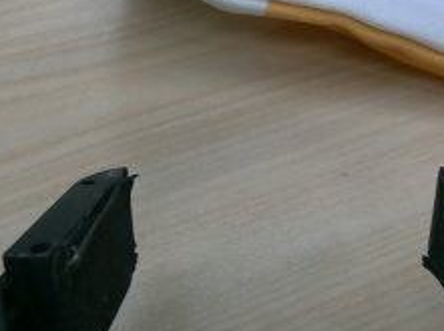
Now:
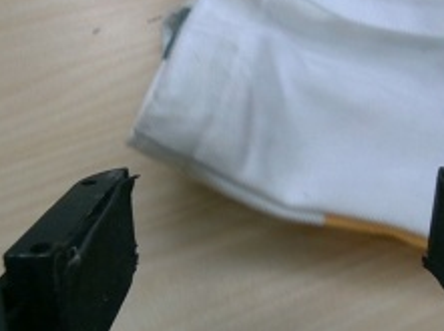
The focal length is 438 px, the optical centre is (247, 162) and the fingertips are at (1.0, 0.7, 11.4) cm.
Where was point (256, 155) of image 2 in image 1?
out of view
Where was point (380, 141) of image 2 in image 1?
out of view
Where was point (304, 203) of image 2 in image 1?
out of view
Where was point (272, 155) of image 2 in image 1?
out of view
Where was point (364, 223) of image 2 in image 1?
[313, 10]
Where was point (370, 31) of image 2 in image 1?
out of view
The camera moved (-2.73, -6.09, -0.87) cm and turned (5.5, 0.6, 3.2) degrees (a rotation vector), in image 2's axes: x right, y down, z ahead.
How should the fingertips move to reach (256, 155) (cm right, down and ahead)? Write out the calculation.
Same point in image 1: out of view, so can't triangulate
Depth ≈ 17.9 cm
Right of the camera = (x − centre x) × depth / focal length = (256 − 247) × 17.9 / 438 = 0.4 cm
Down from the camera = (y − centre y) × depth / focal length = (155 − 162) × 17.9 / 438 = -0.3 cm
Offset = (right, down, depth) − fingertips = (0.4, -0.3, 17.9) − (1.0, 0.7, 11.4) = (-0.6, -1.0, 6.5) cm
Between the fingers? no
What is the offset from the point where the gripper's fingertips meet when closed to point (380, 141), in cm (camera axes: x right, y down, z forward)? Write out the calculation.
Same point in image 1: out of view, so can't triangulate
Depth ≈ 19.9 cm
Right of the camera = (x − centre x) × depth / focal length = (380 − 247) × 19.9 / 438 = 6.0 cm
Down from the camera = (y − centre y) × depth / focal length = (141 − 162) × 19.9 / 438 = -1.0 cm
Offset = (right, down, depth) − fingertips = (6.0, -1.0, 19.9) − (1.0, 0.7, 11.4) = (5.0, -1.7, 8.5) cm
Between the fingers? no
